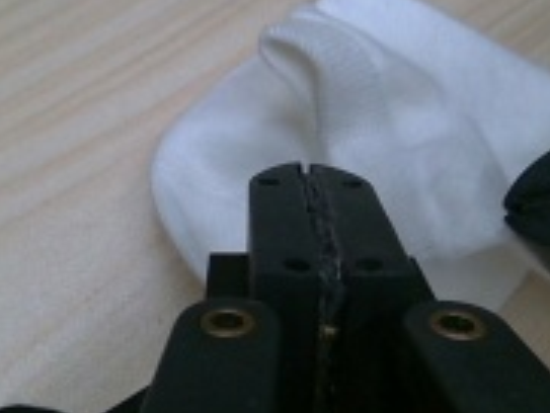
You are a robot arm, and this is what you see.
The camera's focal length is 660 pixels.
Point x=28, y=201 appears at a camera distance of 0.15 m.
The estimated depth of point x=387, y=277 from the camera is 0.08 m.
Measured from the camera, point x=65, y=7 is 0.17 m away.
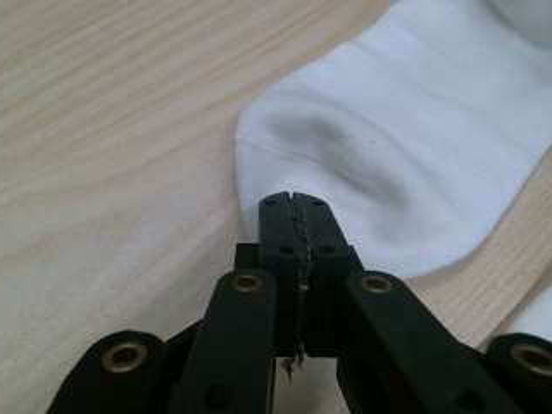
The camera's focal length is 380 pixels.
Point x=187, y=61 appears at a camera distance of 0.14 m.
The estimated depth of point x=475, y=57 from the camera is 0.15 m.
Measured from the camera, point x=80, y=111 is 0.13 m away.
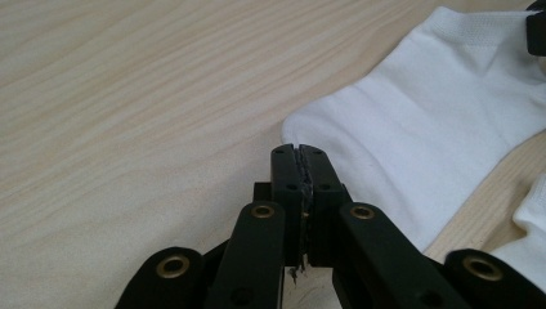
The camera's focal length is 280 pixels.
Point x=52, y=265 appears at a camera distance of 0.11 m.
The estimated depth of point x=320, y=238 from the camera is 0.08 m.
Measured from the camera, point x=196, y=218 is 0.12 m away.
